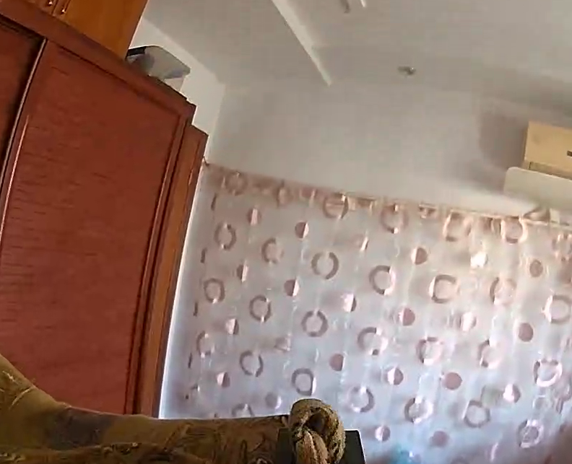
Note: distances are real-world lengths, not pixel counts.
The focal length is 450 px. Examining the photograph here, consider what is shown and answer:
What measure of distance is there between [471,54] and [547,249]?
1095 mm

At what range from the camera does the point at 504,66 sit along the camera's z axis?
1944 millimetres

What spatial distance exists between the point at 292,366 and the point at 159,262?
117.4 cm

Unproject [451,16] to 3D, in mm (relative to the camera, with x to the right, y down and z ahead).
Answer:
(695, -1000, 1745)

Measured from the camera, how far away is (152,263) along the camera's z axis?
1586 mm

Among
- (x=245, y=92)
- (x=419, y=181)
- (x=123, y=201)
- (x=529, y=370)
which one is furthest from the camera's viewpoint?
(x=245, y=92)

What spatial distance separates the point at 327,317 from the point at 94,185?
1570 mm

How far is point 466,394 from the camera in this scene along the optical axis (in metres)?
2.127

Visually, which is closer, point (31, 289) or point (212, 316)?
point (31, 289)

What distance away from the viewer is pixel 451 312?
2.235 m

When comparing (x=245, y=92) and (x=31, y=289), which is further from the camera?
(x=245, y=92)

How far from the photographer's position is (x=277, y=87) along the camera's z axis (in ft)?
9.283

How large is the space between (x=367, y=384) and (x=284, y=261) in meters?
0.838

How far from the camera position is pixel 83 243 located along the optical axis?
4.092 ft

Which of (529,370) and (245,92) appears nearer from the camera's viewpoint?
(529,370)

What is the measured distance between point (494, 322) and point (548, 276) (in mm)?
401

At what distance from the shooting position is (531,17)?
151.0 cm

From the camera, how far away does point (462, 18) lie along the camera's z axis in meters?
1.717

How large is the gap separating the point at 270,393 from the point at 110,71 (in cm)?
195.7

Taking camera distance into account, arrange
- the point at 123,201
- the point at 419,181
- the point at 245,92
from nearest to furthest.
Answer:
the point at 123,201 < the point at 419,181 < the point at 245,92

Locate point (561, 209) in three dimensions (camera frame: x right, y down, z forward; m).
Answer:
(1.442, -0.190, 2.066)

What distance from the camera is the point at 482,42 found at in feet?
5.991

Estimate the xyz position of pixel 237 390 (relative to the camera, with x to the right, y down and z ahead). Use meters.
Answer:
(-0.300, 0.932, 2.544)
